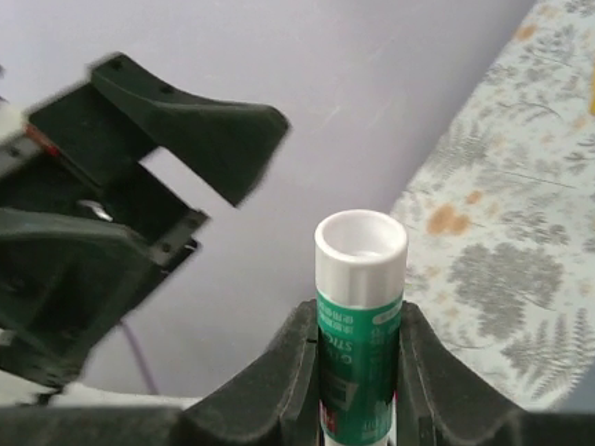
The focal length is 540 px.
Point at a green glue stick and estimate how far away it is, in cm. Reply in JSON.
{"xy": [360, 242], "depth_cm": 11.4}
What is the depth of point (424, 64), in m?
0.795
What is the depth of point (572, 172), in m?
0.558
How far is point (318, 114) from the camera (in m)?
0.764
